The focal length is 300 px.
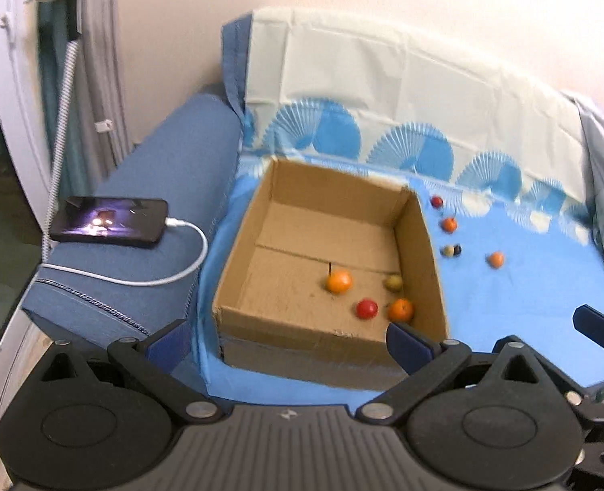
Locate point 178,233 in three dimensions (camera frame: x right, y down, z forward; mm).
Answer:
(-155, -16, 358)

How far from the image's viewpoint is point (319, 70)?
2.176 ft

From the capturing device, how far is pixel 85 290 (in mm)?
254

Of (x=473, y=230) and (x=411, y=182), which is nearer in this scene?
(x=473, y=230)

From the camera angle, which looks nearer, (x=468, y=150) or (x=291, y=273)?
(x=291, y=273)

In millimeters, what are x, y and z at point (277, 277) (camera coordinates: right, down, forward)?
(-39, 52, 482)

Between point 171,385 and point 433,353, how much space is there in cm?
8.4

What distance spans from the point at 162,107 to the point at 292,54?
533 mm

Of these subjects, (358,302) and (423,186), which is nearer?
(358,302)

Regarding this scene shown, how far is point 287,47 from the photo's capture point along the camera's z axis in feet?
2.068

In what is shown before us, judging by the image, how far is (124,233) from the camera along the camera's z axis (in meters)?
0.309

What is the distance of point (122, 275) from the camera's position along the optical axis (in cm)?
28.6

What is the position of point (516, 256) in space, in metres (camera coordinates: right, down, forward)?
(0.572, 0.027, 0.653)

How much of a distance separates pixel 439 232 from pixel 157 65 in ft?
3.269

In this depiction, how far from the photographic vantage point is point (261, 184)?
0.491 metres

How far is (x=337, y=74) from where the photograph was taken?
2.195ft

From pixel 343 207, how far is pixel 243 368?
14.55 inches

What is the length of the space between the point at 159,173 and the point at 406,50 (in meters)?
0.667

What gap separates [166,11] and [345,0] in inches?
21.65

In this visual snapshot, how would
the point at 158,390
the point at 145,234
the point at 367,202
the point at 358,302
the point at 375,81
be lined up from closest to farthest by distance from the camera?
the point at 158,390, the point at 145,234, the point at 358,302, the point at 367,202, the point at 375,81

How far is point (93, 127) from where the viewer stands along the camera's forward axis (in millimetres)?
652

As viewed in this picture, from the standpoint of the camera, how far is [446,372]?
0.073 m

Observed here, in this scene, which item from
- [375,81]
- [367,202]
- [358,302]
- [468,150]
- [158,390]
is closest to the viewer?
[158,390]
